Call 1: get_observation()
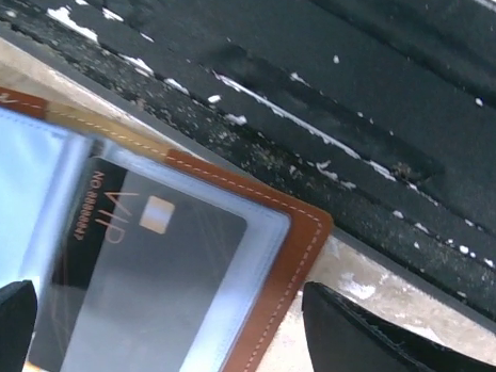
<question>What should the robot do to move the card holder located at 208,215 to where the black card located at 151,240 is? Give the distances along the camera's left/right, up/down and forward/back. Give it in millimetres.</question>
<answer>17 millimeters left, 8 millimeters down and 4 millimeters forward</answer>
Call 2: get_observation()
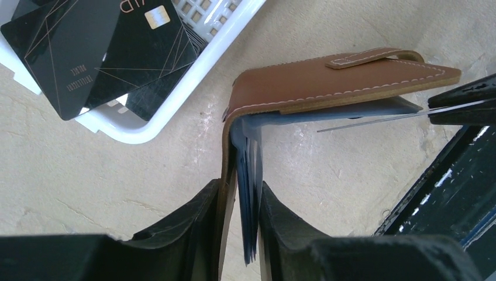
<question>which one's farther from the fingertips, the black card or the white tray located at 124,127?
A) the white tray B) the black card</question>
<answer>B</answer>
